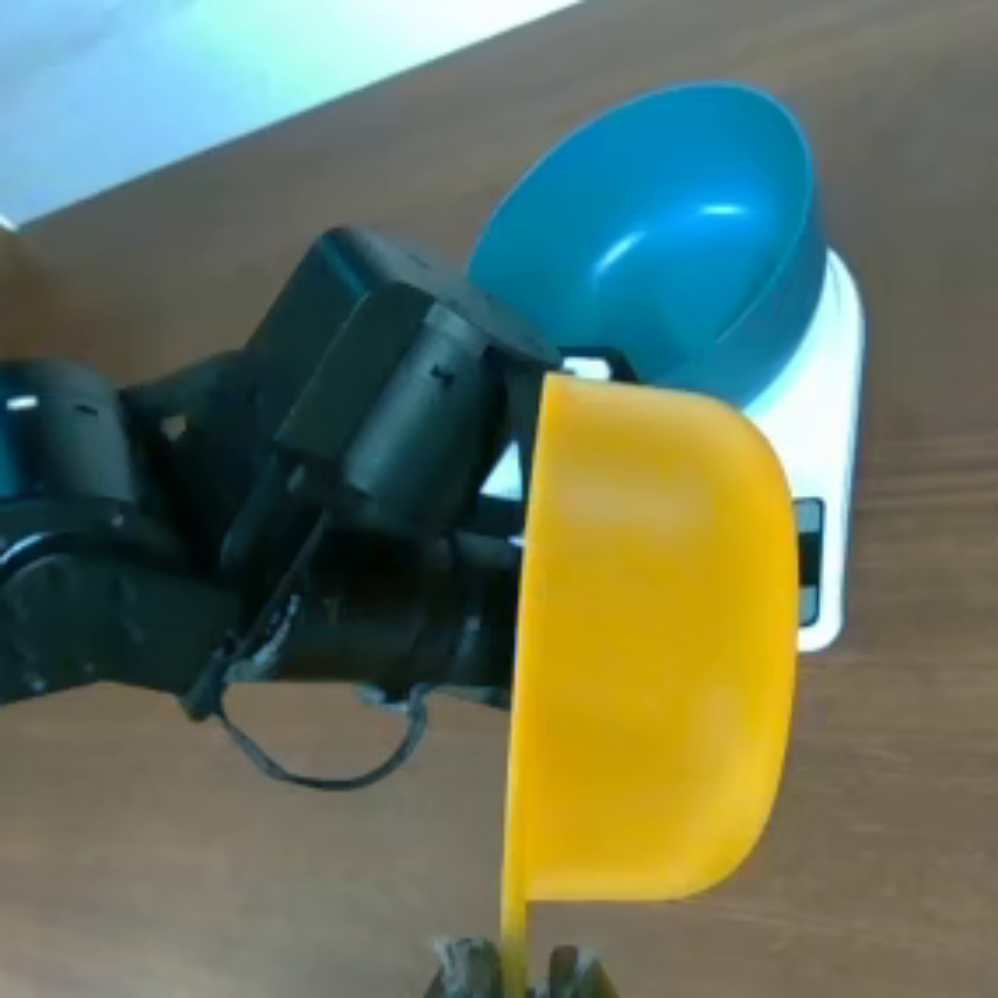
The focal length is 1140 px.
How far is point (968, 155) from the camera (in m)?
0.537
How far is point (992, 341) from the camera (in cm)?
48.5
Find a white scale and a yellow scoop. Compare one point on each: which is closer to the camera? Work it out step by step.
White scale: at (807, 404), depth: about 49.2 cm
Yellow scoop: at (660, 527), depth: about 10.2 cm
Compare the depths: 10.2 < 49.2
Answer: yellow scoop
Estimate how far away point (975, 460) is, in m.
0.465
